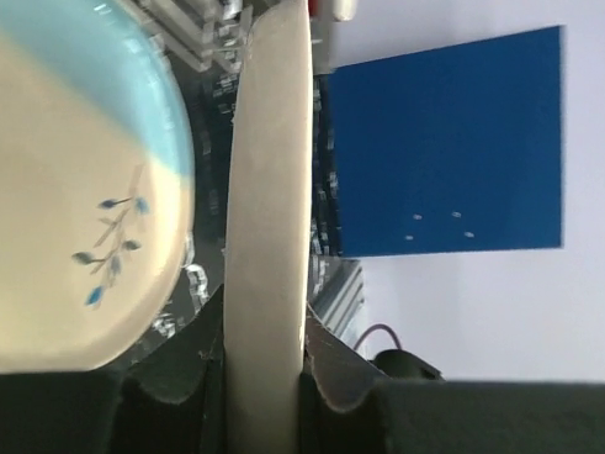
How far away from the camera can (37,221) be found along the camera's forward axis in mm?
225

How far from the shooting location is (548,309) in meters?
0.765

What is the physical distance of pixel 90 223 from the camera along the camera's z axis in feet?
0.842

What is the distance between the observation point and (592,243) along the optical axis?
0.716 m

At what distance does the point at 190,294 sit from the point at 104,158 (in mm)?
134

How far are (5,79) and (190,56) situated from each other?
0.173 m

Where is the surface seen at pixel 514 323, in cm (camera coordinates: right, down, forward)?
(34.0, 15.6, 79.1)

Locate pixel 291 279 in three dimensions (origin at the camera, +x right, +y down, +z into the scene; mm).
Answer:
(-2, 10, 89)

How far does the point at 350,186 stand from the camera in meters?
0.720

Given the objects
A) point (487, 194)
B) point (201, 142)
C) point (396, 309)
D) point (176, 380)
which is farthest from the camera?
point (396, 309)

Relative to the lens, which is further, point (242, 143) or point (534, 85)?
point (534, 85)

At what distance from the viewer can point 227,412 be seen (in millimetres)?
88

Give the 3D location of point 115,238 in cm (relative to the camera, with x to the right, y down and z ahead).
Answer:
(-11.0, 0.7, 27.5)

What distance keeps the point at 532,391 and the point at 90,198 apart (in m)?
0.261

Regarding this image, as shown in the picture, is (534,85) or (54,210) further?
(534,85)

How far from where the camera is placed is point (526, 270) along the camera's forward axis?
2.495ft

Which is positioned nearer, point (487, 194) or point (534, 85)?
point (534, 85)

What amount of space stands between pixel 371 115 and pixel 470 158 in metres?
0.145

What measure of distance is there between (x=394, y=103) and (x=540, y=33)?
7.33 inches

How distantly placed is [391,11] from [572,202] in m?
0.375

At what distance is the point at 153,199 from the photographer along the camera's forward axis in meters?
0.308

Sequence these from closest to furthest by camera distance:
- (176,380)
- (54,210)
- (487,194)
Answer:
(176,380)
(54,210)
(487,194)

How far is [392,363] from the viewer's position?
533mm
